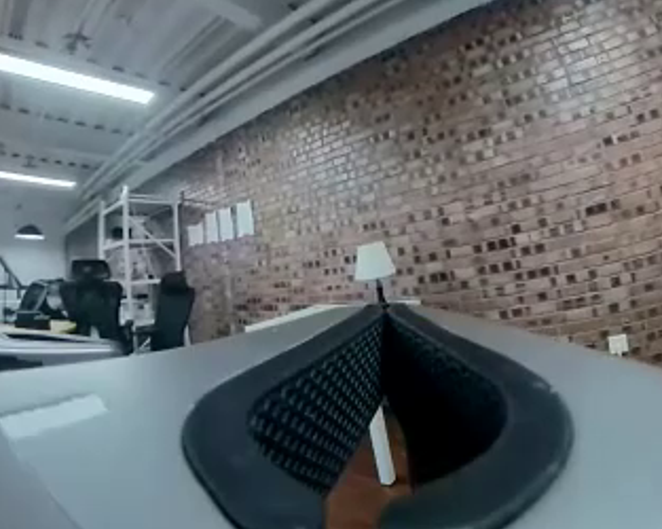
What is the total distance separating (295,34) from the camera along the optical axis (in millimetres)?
1921

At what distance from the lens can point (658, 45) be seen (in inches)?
30.81

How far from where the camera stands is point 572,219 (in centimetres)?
127.9

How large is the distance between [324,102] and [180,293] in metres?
1.910

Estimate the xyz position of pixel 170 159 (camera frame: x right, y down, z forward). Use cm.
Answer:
(-208.1, -119.8, 377.8)

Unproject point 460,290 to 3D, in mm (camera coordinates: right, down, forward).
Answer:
(694, 171, 1708)

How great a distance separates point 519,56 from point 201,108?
270.6 centimetres

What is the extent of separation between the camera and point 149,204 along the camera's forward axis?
349.3 cm

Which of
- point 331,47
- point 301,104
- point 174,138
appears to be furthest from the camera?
point 174,138

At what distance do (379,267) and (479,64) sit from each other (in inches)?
50.01

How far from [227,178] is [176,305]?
1.219 metres

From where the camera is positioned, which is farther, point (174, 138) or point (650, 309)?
point (174, 138)

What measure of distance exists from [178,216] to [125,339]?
1557 millimetres

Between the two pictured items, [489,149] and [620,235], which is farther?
[489,149]

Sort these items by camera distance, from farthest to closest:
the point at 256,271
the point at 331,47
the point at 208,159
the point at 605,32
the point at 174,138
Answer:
the point at 174,138, the point at 208,159, the point at 256,271, the point at 331,47, the point at 605,32

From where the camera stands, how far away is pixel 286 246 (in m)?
2.517

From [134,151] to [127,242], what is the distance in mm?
1329

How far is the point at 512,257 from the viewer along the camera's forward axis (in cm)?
149.7

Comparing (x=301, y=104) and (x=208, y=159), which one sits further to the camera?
(x=208, y=159)

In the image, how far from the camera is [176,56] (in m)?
2.388

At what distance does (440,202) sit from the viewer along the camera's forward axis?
1.694 m

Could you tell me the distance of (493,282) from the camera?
1.584m

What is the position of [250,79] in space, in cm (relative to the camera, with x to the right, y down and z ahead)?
(-69.9, -142.2, 224.7)
